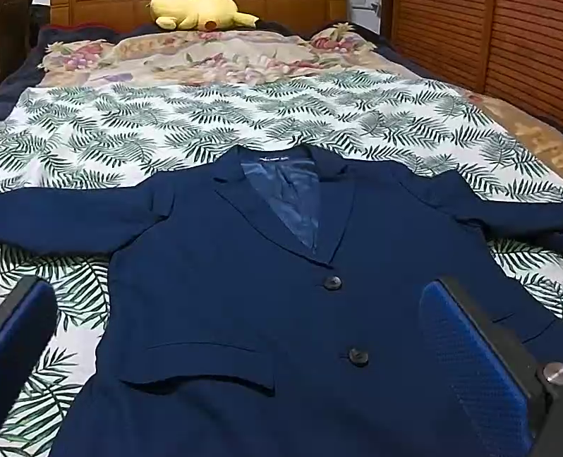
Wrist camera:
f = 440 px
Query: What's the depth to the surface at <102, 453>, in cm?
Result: Roughly 25 cm.
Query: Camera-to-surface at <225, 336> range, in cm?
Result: Roughly 37 cm.
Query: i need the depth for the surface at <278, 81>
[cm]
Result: Roughly 121 cm.
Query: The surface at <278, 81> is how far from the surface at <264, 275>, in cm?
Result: Roughly 89 cm.
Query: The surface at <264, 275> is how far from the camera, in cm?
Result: Roughly 46 cm.
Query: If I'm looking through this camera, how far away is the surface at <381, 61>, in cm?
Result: Roughly 147 cm.
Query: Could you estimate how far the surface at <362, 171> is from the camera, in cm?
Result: Roughly 68 cm.
